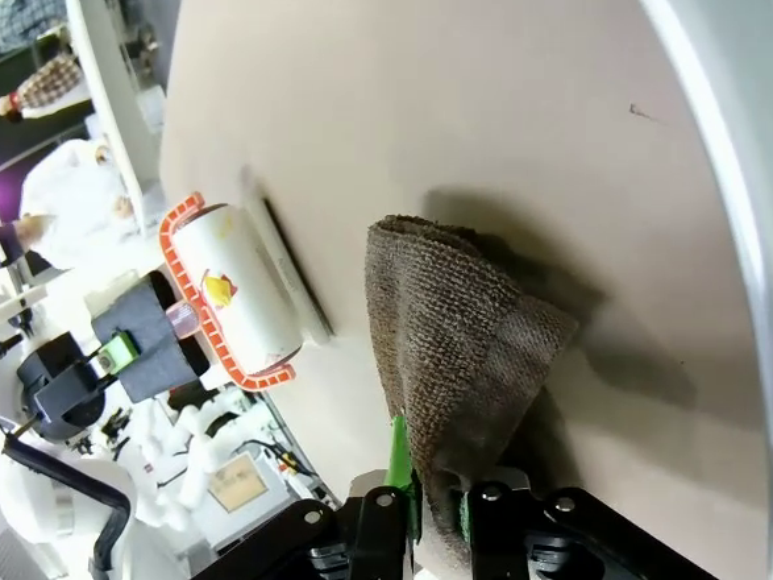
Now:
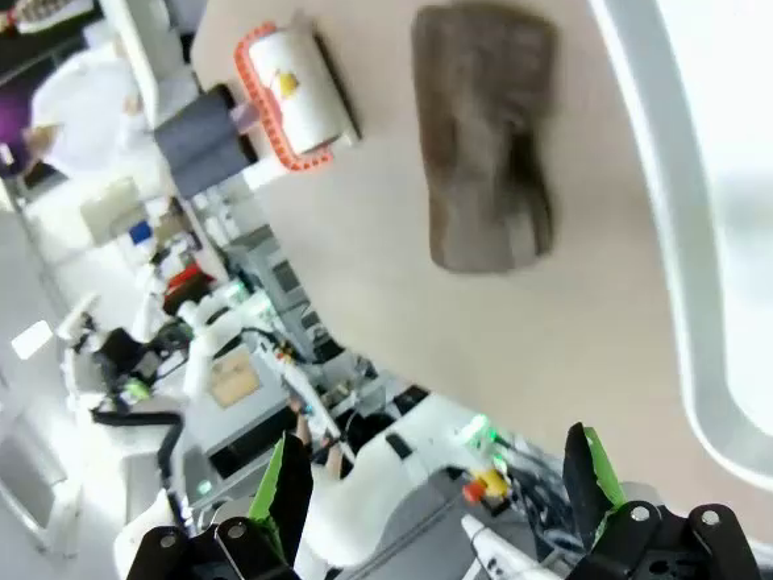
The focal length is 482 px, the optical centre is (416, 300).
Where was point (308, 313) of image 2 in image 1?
hidden
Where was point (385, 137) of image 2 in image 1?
[359, 360]
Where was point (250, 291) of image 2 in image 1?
[252, 401]
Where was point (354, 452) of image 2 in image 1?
hidden
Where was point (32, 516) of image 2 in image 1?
out of view
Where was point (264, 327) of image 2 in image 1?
[265, 439]
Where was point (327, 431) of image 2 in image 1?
hidden
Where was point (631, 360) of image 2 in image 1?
out of view
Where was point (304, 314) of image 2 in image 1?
hidden
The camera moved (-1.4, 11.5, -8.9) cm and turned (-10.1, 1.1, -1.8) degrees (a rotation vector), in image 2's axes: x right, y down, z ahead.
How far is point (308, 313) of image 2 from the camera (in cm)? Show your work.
Match in image 1: hidden, so can't triangulate
Estimated depth ~ 225.0 cm
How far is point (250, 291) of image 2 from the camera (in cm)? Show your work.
Match in image 1: (252, 401)
Lens distortion: too large to triangulate
Estimated depth ~ 233.5 cm
